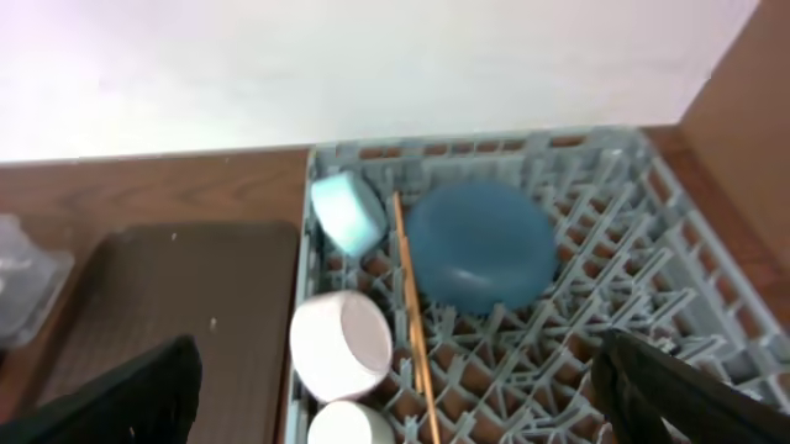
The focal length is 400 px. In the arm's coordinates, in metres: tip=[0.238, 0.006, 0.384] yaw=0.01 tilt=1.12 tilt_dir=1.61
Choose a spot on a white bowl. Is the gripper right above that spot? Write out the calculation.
White bowl: at (342, 343)
Where the gripper would land: below the picture
Error right in the picture ≈ -0.061 m
Error up in the picture ≈ 0.121 m
Picture right, in the arm's axes = (cos(yaw), sin(yaw)) = (cos(0.01), sin(0.01)) = (1.000, 0.010)
Picture up, in the arm's axes = (-sin(yaw), cos(yaw)) = (-0.010, 1.000)
Move = error right × picture right + error up × picture up = -0.061 × (1.000, 0.010) + 0.121 × (-0.010, 1.000) = (-0.062, 0.120) m
New position = tip + move = (0.238, 0.006) + (-0.062, 0.120) = (0.176, 0.126) m
Distance to move = √((-0.062)² + 0.120²) = 0.135 m
Lined up (within 0.02 m)? 0.135 ≥ 0.02, so no
